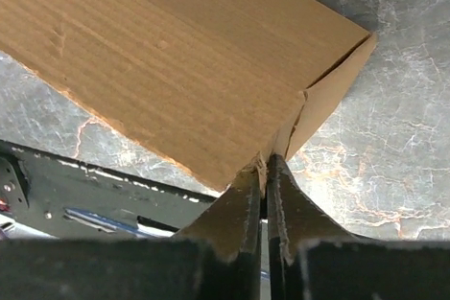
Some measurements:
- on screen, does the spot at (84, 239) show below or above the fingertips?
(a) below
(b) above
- a
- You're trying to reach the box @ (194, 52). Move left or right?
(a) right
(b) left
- b
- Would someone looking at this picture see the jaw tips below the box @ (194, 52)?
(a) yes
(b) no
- a
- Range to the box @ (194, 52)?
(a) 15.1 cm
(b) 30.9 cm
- a
